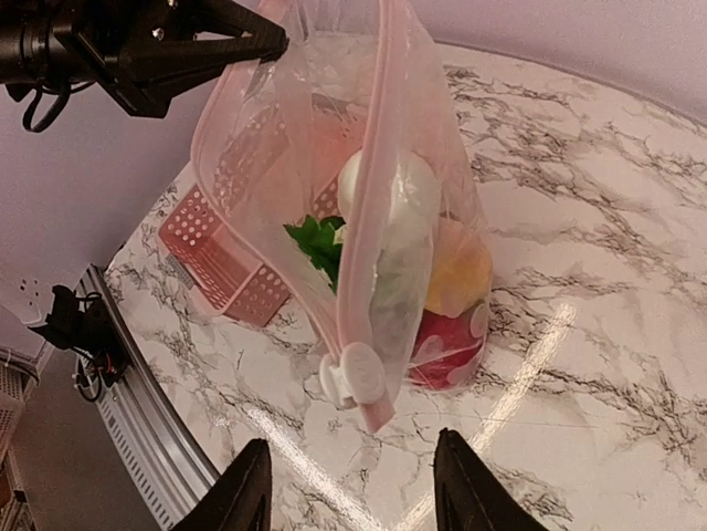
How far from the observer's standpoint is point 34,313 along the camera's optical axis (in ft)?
1.378

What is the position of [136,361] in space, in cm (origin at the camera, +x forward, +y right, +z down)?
(52.2, -32.4, 15.4)

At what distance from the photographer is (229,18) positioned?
16.5cm

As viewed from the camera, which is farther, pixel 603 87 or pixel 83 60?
pixel 603 87

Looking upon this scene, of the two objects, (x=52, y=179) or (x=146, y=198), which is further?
(x=146, y=198)

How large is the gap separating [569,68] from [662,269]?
338mm

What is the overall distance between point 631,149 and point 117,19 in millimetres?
510

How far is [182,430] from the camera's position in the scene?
0.434m

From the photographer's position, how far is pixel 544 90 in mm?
442

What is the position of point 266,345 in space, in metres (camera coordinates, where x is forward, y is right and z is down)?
(0.441, -0.092, 0.099)

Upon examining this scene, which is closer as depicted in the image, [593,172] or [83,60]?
[83,60]

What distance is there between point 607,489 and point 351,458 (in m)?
0.247

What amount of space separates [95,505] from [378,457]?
485 mm

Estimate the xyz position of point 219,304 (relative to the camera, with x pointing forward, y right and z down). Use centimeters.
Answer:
(41.3, -14.1, 4.8)

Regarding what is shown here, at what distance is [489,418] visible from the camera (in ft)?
1.022

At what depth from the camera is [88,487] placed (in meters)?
0.453

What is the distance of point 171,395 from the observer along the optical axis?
46.6 cm

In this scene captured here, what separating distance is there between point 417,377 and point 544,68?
0.475m

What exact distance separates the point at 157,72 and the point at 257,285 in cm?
27.0

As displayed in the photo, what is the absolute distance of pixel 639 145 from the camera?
0.353 metres

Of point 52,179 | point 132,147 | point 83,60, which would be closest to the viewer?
point 83,60

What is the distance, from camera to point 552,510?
0.820 feet

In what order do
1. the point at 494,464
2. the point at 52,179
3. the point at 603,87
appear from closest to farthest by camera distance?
the point at 494,464 < the point at 603,87 < the point at 52,179
